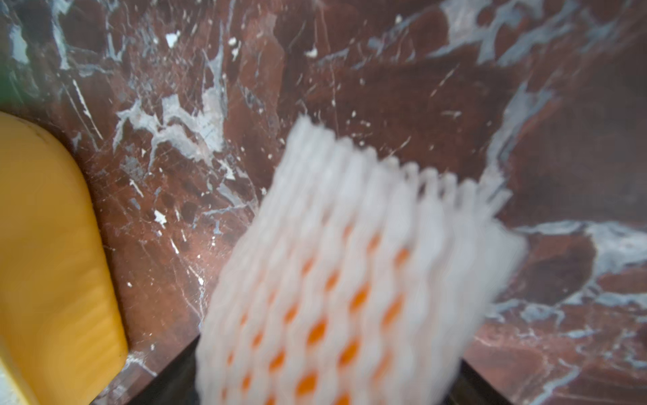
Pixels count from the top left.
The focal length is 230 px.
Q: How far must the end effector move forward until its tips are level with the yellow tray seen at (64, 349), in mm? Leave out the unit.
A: 32
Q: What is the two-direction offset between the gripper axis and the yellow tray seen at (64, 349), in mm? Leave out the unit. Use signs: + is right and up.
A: -171, -63
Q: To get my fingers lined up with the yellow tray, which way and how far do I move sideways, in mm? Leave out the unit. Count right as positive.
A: -171
